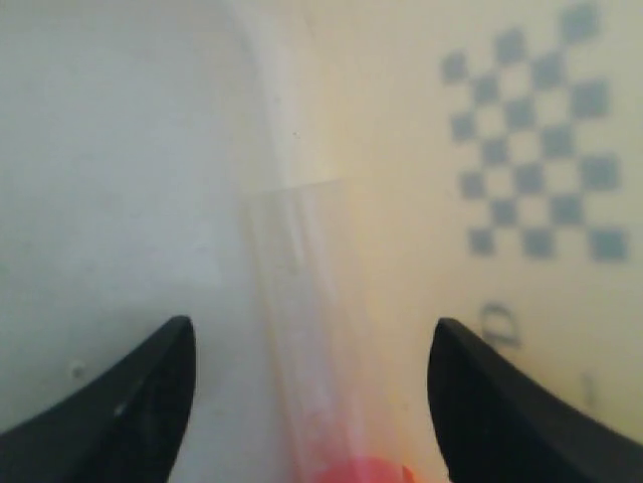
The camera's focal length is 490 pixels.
the point at [205, 174] camera range - 13.4 cm
the point at [205, 174]–the point at [452, 393] distance - 8.2 cm
depth at the point at [406, 188] - 13.2 cm
farther of the point at [452, 393] and the point at [277, 318] - the point at [277, 318]
distance from camera to the point at [71, 420] - 7.3 cm
est. distance the point at [277, 318] to the point at [71, 420] - 7.3 cm
